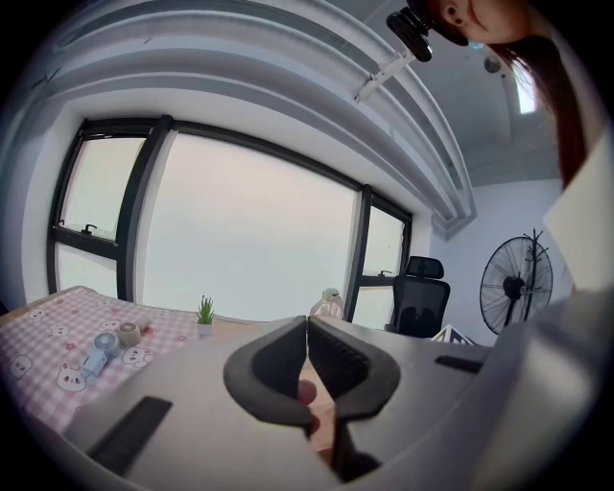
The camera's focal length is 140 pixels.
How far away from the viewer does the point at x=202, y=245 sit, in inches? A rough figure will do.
About 31 inches from the camera.
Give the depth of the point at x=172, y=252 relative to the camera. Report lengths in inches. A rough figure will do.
Depth: 27 inches.
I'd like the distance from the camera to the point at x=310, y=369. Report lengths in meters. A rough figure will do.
Estimated at 0.35 meters.
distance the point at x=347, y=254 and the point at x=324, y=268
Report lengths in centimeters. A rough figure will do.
It's about 27 centimeters.
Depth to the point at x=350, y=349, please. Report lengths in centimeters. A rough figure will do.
That's 6 centimeters.
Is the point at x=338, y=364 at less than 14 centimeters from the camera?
Yes
